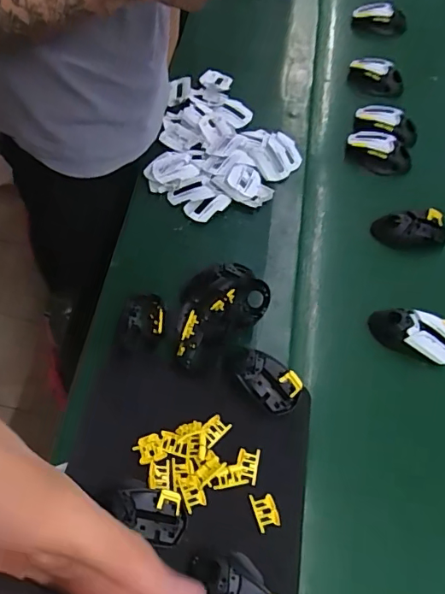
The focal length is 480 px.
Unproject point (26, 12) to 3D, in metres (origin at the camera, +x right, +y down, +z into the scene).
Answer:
(-0.225, -0.317, 0.537)

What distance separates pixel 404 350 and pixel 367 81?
0.668 metres

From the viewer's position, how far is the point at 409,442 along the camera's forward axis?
74.1cm

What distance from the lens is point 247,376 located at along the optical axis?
2.200ft

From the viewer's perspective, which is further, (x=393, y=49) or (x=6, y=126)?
(x=393, y=49)

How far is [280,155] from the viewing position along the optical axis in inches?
38.19

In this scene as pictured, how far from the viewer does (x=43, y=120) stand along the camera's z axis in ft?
2.314

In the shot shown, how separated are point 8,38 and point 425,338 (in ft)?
2.236

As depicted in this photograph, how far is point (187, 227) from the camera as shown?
872 millimetres

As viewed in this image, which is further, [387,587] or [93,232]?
[93,232]

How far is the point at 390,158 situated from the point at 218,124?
1.093 ft

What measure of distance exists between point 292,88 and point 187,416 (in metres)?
0.836

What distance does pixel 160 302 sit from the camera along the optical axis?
72.9cm

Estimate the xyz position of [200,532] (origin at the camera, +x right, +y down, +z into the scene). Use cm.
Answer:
(-3.0, 28.8, 56.1)

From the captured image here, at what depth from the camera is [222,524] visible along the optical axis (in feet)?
1.881

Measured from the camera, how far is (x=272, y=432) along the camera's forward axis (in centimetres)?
65.9

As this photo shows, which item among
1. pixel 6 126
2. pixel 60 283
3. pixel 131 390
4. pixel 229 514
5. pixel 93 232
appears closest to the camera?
pixel 229 514

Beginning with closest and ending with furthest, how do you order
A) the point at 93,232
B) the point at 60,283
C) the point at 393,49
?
the point at 93,232, the point at 60,283, the point at 393,49

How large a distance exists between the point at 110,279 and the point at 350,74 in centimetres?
75.2

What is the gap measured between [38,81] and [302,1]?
975 millimetres

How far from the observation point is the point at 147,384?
0.662 metres

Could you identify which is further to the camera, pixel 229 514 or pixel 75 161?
pixel 75 161

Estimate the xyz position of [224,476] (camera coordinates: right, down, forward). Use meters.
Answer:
(-0.002, 0.231, 0.600)
